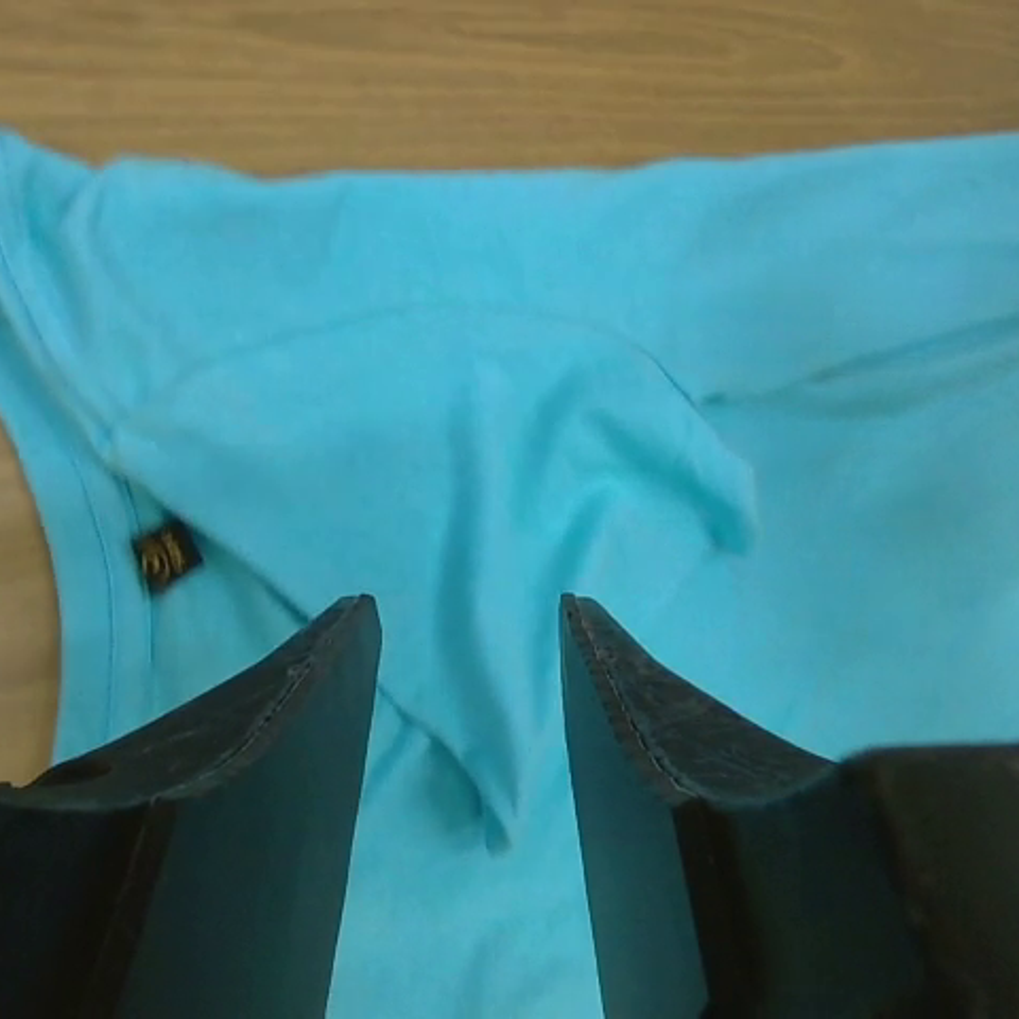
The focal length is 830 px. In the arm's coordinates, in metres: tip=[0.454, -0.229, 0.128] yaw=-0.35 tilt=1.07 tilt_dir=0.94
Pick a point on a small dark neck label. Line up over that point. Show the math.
Small dark neck label: pixel (166, 550)
Going straight down, the gripper lands at: (320, 614)
Offset right in the picture ≈ -0.042 m
Offset up in the picture ≈ 0.017 m
Picture right, in the arm's axes = (cos(yaw), sin(yaw)) = (cos(-0.35), sin(-0.35)) = (0.939, -0.343)
Picture up, in the arm's axes = (-sin(yaw), cos(yaw)) = (0.343, 0.939)
Move = offset right × picture right + offset up × picture up = -0.042 × (0.939, -0.343) + 0.017 × (0.343, 0.939) = (-0.034, 0.030) m
New position = tip + move = (0.454, -0.229) + (-0.034, 0.030) = (0.420, -0.199) m
Distance to move = √((-0.034)² + 0.030²) = 0.045 m
Already lined up (within 0.02 m)? 0.045 ≥ 0.02, so no
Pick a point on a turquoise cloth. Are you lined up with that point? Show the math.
Turquoise cloth: pixel (795, 408)
Going straight down, the gripper lands at: (320, 614)
Offset right in the picture ≈ 0.196 m
Offset up in the picture ≈ 0.082 m
Picture right, in the arm's axes = (cos(yaw), sin(yaw)) = (cos(-0.35), sin(-0.35)) = (0.939, -0.343)
Picture up, in the arm's axes = (-sin(yaw), cos(yaw)) = (0.343, 0.939)
Move = offset right × picture right + offset up × picture up = 0.196 × (0.939, -0.343) + 0.082 × (0.343, 0.939) = (0.212, 0.010) m
New position = tip + move = (0.454, -0.229) + (0.212, 0.010) = (0.666, -0.219) m
Distance to move = √(0.212² + 0.010²) = 0.212 m
Lined up (within 0.02 m)? 0.212 ≥ 0.02, so no
